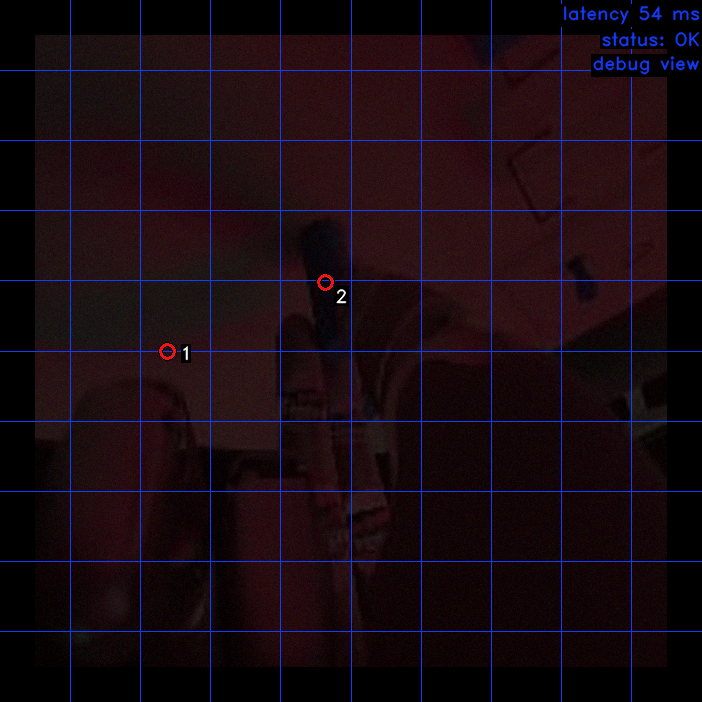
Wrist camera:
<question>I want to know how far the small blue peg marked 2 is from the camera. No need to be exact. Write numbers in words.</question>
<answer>five inches</answer>
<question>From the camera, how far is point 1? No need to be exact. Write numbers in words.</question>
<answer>seven inches</answer>
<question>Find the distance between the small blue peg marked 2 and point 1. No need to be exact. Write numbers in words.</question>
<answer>four inches</answer>
